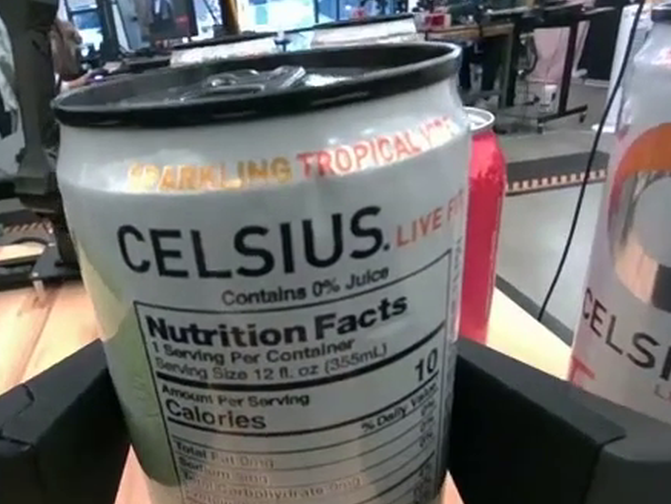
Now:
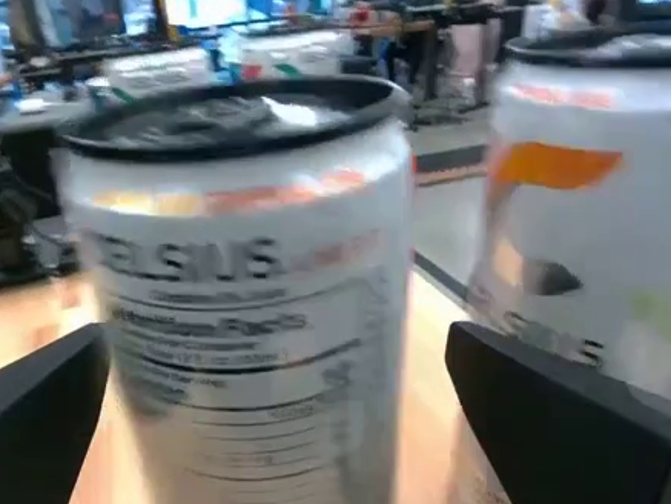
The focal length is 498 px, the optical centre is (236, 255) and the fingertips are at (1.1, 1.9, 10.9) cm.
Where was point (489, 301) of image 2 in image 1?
[609, 321]
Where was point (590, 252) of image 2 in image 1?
out of view
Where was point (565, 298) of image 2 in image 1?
out of view
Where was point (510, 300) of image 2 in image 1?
[640, 319]
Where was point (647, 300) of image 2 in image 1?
out of view
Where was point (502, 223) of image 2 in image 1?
[631, 225]
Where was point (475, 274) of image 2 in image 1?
[591, 286]
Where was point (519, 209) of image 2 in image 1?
[655, 208]
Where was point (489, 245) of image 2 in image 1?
[611, 251]
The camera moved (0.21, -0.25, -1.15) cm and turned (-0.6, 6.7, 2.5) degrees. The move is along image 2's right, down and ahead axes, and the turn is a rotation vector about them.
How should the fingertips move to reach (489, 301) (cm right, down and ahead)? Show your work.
Match in image 1: (609, 321)
Lens distortion: small, but the point shifts too little to triangulate reliably
Depth: about 11.7 cm
Right of the camera = (x - centre x) * depth / focal length = (489 - 236) * 11.7 / 498 = 5.9 cm
Down from the camera = (y - centre y) * depth / focal length = (301 - 255) * 11.7 / 498 = 1.1 cm
Offset = (right, down, depth) - fingertips = (5.9, 1.1, 11.7) - (1.1, 1.9, 10.9) = (4.8, -0.8, 0.8) cm
Between the fingers? maybe
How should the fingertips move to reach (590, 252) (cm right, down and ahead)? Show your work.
Match in image 1: out of view, so can't triangulate
Depth: about 9.2 cm
Right of the camera = (x - centre x) * depth / focal length = (590 - 236) * 9.2 / 498 = 6.5 cm
Down from the camera = (y - centre y) * depth / focal length = (252 - 255) * 9.2 / 498 = -0.1 cm
Offset = (right, down, depth) - fingertips = (6.5, -0.1, 9.2) - (1.1, 1.9, 10.9) = (5.4, -2.0, -1.7) cm
Between the fingers? no
